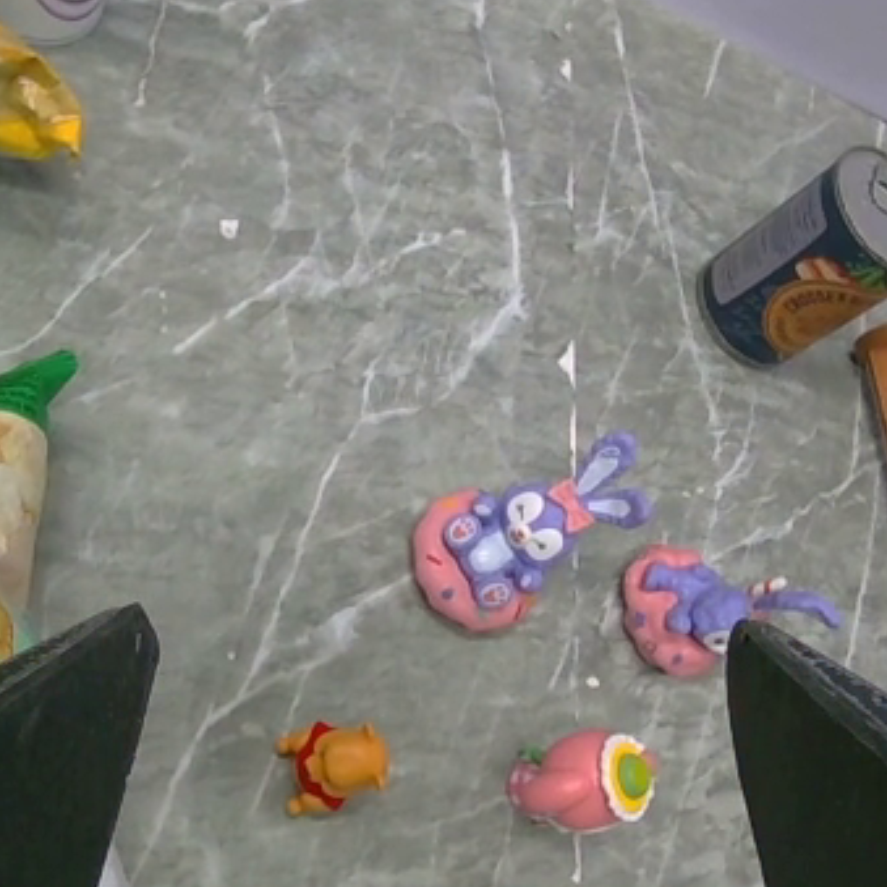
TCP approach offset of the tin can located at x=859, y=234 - 33.6 cm.
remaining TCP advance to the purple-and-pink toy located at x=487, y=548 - 17.8 cm.
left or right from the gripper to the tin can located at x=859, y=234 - Right.
